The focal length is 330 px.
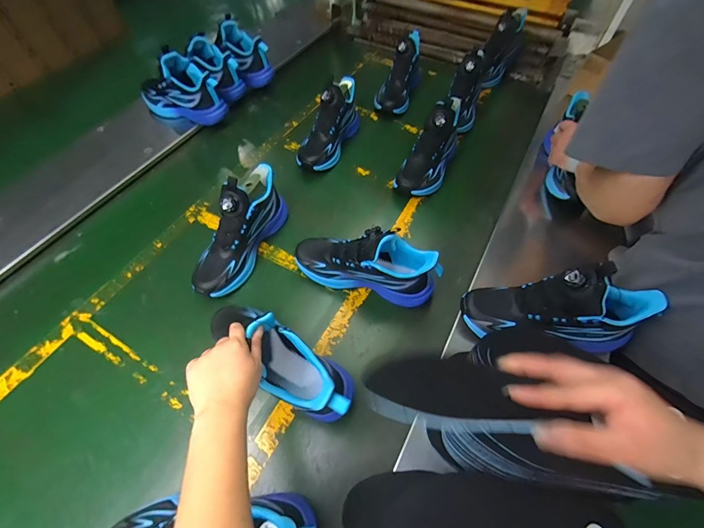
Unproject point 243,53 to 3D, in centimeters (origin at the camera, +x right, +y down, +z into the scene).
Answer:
(-31.3, -60.9, 96.2)

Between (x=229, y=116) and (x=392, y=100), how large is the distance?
18.55 inches

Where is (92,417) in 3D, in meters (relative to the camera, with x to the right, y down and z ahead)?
(-0.400, 0.236, 0.512)

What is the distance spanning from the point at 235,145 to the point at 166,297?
0.509 meters

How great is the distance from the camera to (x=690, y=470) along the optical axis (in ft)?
0.728

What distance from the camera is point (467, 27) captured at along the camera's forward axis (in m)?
1.300

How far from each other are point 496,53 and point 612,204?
874 mm

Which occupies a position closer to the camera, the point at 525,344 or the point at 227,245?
the point at 525,344

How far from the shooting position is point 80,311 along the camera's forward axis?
61.5 cm

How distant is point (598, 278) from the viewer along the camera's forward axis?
1.445ft

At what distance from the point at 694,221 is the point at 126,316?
88.5cm

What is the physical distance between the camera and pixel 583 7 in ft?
5.894

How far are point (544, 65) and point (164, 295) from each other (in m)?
1.483

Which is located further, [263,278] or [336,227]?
[336,227]

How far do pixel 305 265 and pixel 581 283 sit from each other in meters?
0.433

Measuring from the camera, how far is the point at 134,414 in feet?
1.681

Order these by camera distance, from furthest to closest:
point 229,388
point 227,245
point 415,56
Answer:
point 415,56
point 227,245
point 229,388

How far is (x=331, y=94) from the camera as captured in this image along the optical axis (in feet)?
2.562

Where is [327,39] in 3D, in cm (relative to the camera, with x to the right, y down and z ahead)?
(-9.2, -84.8, 125.5)

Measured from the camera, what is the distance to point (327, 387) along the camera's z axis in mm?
406

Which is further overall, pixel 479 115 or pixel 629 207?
pixel 479 115

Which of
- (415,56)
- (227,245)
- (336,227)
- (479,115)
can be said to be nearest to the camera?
(227,245)

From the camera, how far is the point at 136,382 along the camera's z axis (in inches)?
21.29
